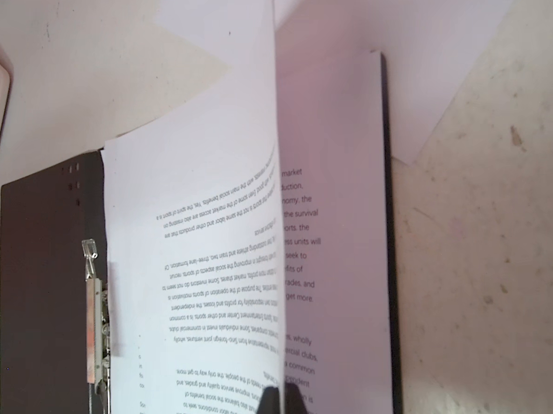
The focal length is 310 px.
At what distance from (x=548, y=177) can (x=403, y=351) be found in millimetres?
78

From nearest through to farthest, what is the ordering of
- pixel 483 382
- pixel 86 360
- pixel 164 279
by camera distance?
pixel 483 382 < pixel 164 279 < pixel 86 360

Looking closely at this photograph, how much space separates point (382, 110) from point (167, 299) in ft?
0.540

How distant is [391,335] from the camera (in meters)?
0.129

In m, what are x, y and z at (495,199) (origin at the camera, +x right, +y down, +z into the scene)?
(0.079, -0.002, 0.112)

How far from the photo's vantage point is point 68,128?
0.307 meters

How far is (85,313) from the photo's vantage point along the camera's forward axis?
27.2cm

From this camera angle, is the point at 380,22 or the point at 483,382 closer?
the point at 483,382

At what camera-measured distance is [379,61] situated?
0.138m

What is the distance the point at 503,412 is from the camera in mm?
106

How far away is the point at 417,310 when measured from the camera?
124 mm

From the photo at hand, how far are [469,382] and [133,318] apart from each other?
0.212 meters

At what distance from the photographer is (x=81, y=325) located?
0.274 m

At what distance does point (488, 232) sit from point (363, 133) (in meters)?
0.061

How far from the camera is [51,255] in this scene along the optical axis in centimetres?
31.2

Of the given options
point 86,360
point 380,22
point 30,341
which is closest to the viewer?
point 380,22

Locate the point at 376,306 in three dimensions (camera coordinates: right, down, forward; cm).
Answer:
(4.3, 4.1, 13.3)

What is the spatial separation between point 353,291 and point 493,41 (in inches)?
4.11

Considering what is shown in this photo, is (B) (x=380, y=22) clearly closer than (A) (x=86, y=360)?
Yes

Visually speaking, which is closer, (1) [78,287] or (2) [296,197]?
(2) [296,197]

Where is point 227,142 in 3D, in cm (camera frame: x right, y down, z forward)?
(-2.9, -3.5, 18.4)

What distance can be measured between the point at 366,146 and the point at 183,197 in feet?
0.393

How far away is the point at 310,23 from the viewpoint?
6.26 inches
